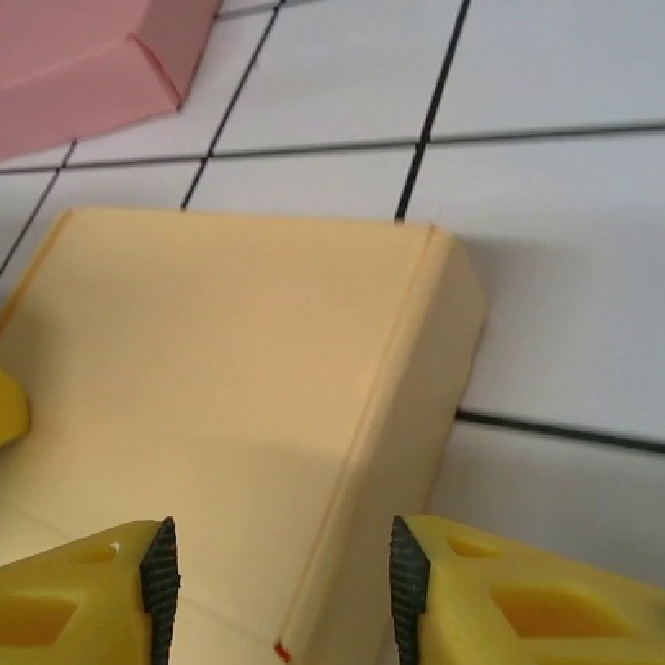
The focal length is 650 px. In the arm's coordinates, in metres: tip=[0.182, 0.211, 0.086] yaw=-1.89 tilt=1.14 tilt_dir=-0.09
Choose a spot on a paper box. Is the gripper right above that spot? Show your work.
Paper box: at (249, 379)
Spot straight below the gripper: (439, 634)
Offset right in the picture: about -0.027 m
Offset up in the picture: about 0.053 m
Picture right, in the arm's axes = (cos(yaw), sin(yaw)) = (cos(-1.89), sin(-1.89)) = (-0.314, -0.949)
Picture up, in the arm's axes = (-sin(yaw), cos(yaw)) = (0.949, -0.314)
Move = offset right * picture right + offset up * picture up = -0.027 * (-0.314, -0.949) + 0.053 * (0.949, -0.314) = (0.059, 0.009) m
New position = tip + move = (0.182, 0.211) + (0.059, 0.009) = (0.241, 0.220) m
Distance to move = sqrt(0.059^2 + 0.009^2) = 0.060 m
Lined up (within 0.02 m)? 0.060 >= 0.02, so no
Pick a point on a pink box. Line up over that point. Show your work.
Pink box: at (85, 53)
Spot straight below the gripper: (439, 634)
Offset right in the picture: about -0.111 m
Offset up in the picture: about 0.248 m
Picture right, in the arm's axes = (cos(yaw), sin(yaw)) = (cos(-1.89), sin(-1.89)) = (-0.314, -0.949)
Picture up, in the arm's axes = (-sin(yaw), cos(yaw)) = (0.949, -0.314)
Move = offset right * picture right + offset up * picture up = -0.111 * (-0.314, -0.949) + 0.248 * (0.949, -0.314) = (0.270, 0.027) m
New position = tip + move = (0.182, 0.211) + (0.270, 0.027) = (0.452, 0.238) m
Distance to move = sqrt(0.270^2 + 0.027^2) = 0.271 m
Already lined up (within 0.02 m)? 0.271 >= 0.02, so no
